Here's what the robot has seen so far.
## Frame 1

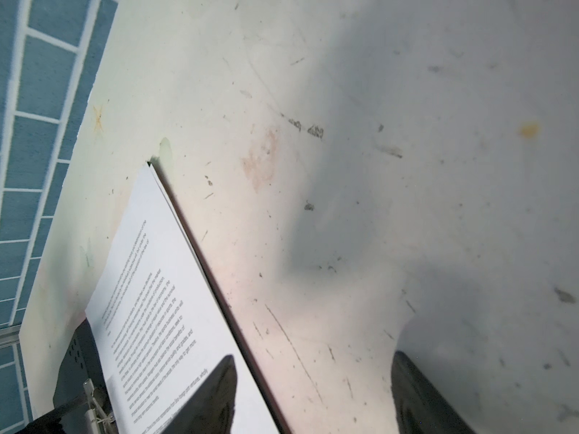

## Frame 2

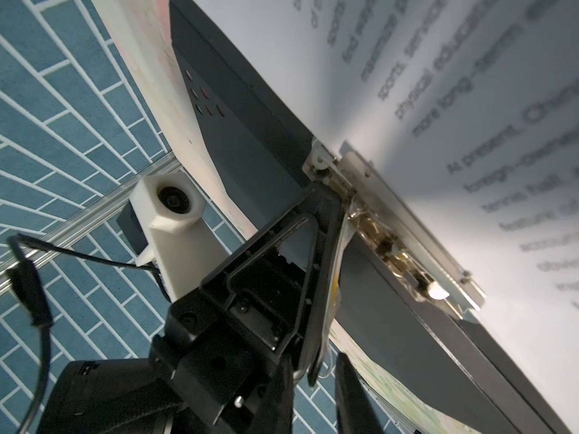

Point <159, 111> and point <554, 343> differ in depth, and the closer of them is point <554, 343>.
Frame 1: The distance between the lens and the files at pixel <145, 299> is two hundred thirteen millimetres.
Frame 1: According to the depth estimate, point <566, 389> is sixty-two millimetres from the camera.
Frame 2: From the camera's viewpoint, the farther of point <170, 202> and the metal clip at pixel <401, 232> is point <170, 202>.
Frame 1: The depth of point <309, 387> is one hundred sixteen millimetres.
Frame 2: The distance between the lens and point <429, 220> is seventy-nine millimetres.
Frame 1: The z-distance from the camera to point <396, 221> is ninety-one millimetres.
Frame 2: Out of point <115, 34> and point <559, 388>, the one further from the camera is point <115, 34>.
